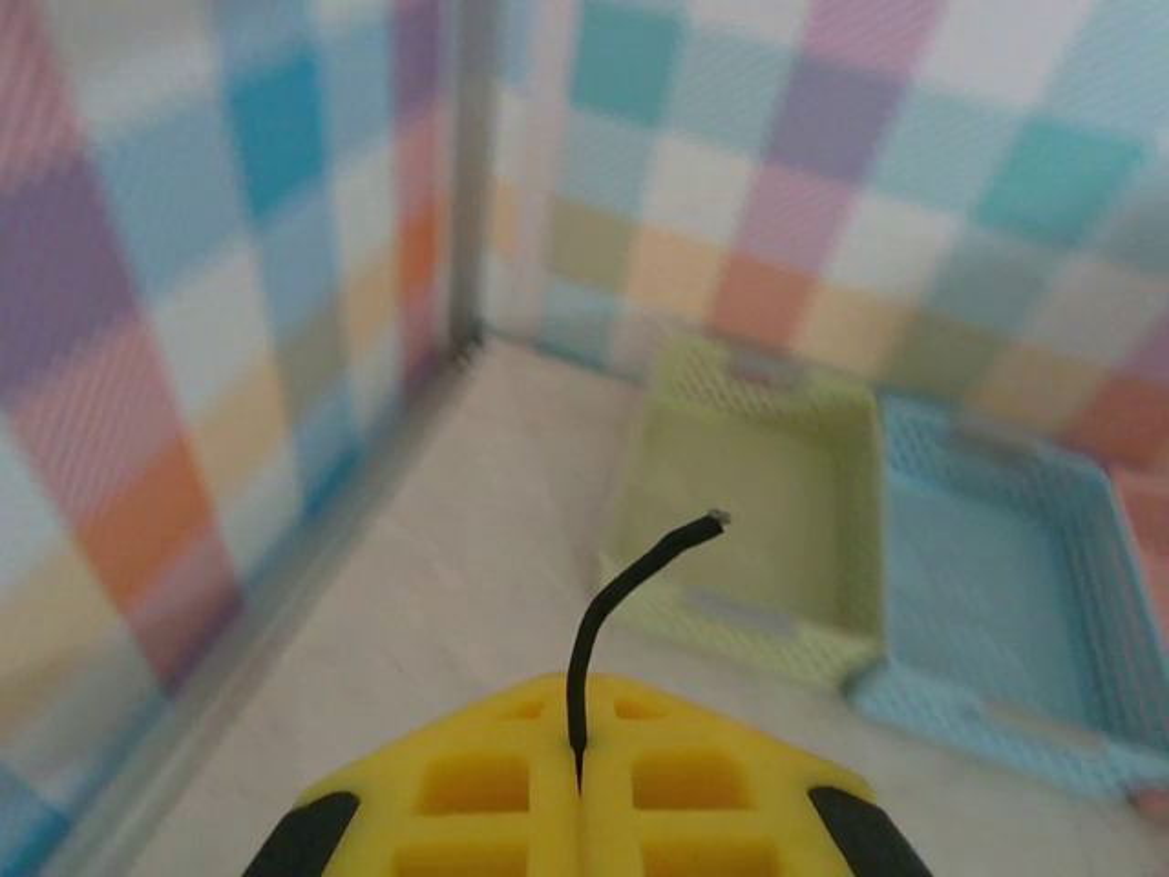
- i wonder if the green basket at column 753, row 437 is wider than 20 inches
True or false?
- false
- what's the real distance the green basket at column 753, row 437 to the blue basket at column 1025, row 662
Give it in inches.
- Best guess: 11.9 inches.
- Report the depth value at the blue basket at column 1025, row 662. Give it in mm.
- Its depth is about 585 millimeters.
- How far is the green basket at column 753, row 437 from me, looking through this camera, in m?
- Its depth is about 0.726 meters.
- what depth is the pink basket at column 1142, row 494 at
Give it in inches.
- 25.5 inches, roughly.
